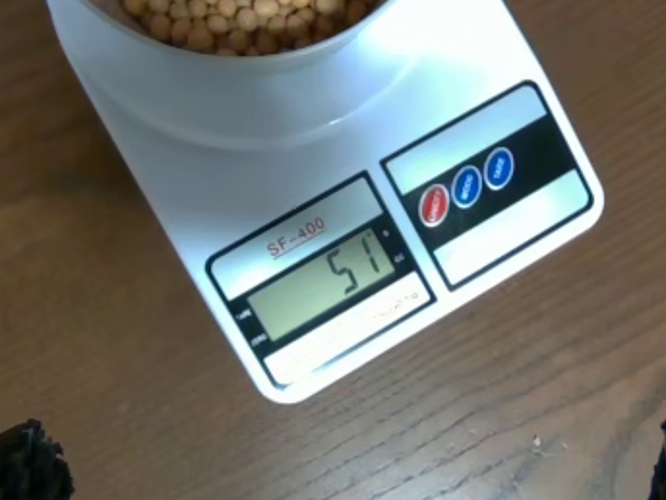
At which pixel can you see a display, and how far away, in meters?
(333, 278), 0.230 meters

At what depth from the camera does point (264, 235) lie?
227mm

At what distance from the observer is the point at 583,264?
0.252 meters

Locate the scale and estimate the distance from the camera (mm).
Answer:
[502,64], 235 mm

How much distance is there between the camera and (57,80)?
0.819ft

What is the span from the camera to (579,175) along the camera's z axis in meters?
0.238

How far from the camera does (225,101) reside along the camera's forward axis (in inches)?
7.68

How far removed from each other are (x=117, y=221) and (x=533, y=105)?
166 millimetres

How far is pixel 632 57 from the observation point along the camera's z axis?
260 millimetres

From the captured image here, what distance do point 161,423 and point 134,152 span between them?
0.334 ft

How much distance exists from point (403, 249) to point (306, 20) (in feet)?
0.284

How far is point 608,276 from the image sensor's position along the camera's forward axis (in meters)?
0.252

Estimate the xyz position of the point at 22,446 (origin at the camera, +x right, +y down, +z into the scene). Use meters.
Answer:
(-0.044, 0.028, 0.091)

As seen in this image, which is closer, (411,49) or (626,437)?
(411,49)

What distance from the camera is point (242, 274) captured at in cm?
22.6

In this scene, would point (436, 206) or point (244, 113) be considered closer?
point (244, 113)

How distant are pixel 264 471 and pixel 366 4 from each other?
17.4 centimetres

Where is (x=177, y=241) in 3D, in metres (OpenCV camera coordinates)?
(-0.055, -0.003, 0.225)

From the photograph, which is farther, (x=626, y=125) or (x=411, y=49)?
(x=626, y=125)
